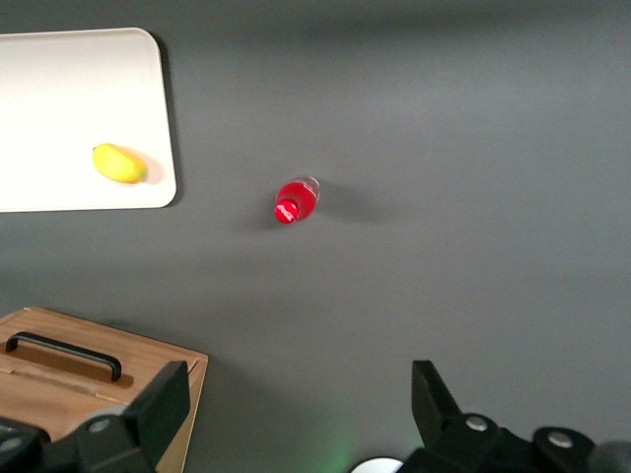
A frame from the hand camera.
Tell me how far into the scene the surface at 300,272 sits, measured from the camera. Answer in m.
Roughly 0.639 m.
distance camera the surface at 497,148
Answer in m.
Roughly 0.575 m.
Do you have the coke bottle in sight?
Yes.
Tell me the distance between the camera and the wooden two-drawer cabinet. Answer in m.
Roughly 0.547 m.
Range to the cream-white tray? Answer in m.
Roughly 0.593 m.
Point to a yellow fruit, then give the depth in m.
119,164, 0.563 m
